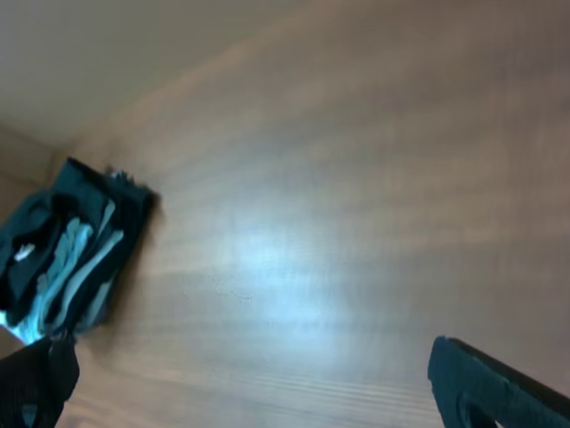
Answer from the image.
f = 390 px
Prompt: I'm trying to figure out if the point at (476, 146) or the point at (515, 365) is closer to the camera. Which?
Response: Pretty sure it's the point at (515, 365).

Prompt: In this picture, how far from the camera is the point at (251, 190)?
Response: The point at (251, 190) sits about 52.8cm away.

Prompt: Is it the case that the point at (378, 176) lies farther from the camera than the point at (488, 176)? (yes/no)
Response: Yes

